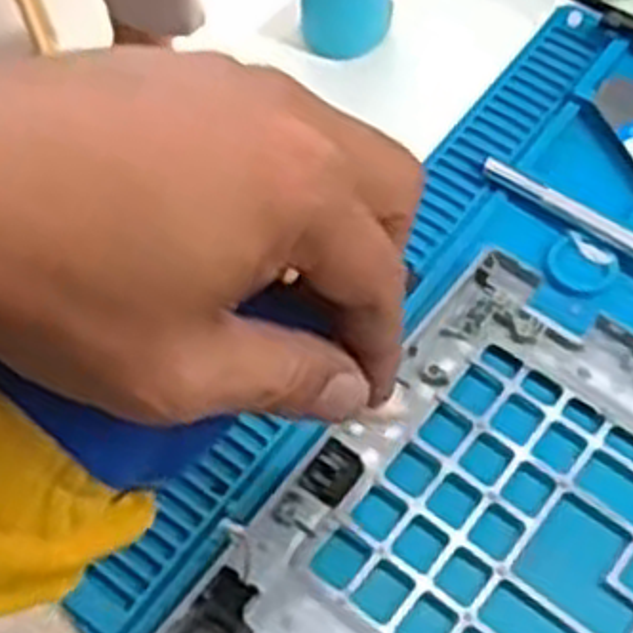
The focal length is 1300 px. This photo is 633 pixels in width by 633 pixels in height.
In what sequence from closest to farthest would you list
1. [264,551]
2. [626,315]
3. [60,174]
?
[60,174], [264,551], [626,315]

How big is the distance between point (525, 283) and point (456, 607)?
0.373 feet

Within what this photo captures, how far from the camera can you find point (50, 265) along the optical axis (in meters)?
0.276

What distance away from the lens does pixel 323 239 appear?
0.996ft

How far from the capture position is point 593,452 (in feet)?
1.392

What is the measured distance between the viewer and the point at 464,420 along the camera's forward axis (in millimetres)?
431

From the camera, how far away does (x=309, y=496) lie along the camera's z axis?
41.2 centimetres

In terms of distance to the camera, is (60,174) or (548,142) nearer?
(60,174)

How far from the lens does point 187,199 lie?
0.285 meters

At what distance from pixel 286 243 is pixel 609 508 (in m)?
0.171

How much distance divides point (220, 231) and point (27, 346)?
0.049m

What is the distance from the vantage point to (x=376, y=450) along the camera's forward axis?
16.62 inches

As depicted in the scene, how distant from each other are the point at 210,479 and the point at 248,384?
11.2 centimetres

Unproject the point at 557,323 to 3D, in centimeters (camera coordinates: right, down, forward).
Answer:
(8.1, 0.2, 44.3)

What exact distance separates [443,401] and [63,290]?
0.185 m

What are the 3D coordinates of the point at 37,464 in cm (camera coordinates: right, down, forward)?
(-7.0, 3.7, 33.0)

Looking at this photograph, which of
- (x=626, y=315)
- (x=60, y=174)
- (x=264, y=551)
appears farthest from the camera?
(x=626, y=315)

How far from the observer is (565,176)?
0.478 metres

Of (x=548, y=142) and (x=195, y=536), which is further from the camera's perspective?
(x=548, y=142)

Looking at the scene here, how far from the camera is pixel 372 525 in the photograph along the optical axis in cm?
41.0

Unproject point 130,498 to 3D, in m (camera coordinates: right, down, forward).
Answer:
(-0.051, 0.049, 0.361)

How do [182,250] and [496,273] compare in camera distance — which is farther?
[496,273]

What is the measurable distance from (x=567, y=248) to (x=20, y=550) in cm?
22.5
